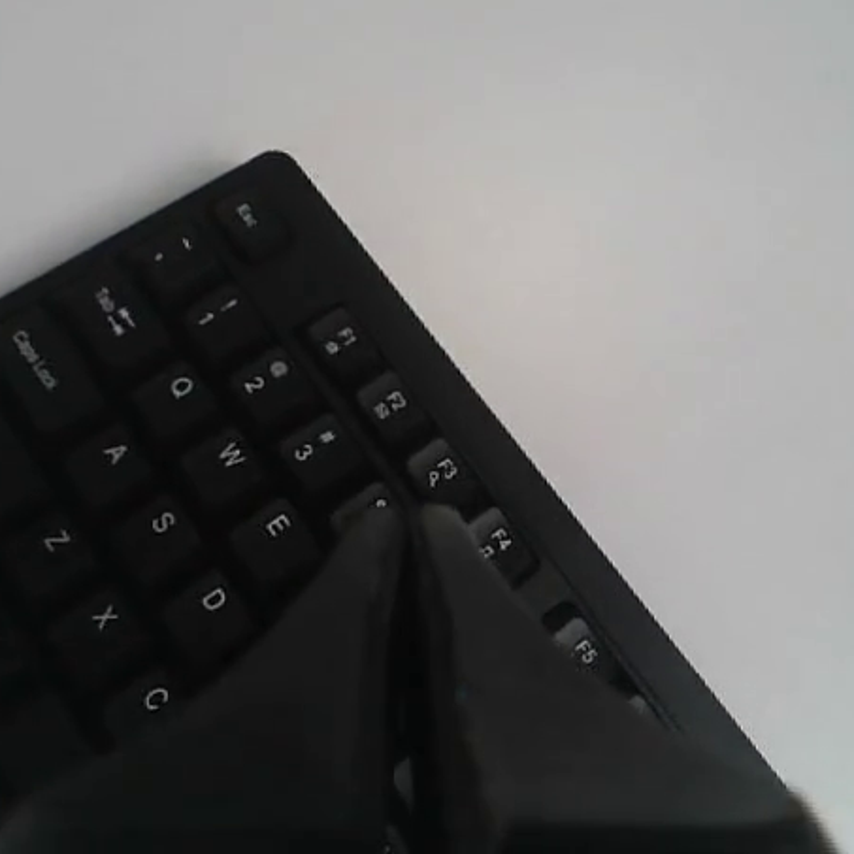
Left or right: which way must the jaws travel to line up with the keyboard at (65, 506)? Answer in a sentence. To line up with the keyboard at (65, 506), the gripper must shift left.
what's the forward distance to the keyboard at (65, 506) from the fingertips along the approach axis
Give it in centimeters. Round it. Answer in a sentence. Moving straight along its axis, the tool tip reaches the level of the keyboard at (65, 506) after 7 cm.
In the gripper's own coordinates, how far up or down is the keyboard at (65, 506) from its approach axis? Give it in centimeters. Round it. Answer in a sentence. The TCP, moving up or down in the gripper's own frame to center on the keyboard at (65, 506), needs to go 2 cm down.
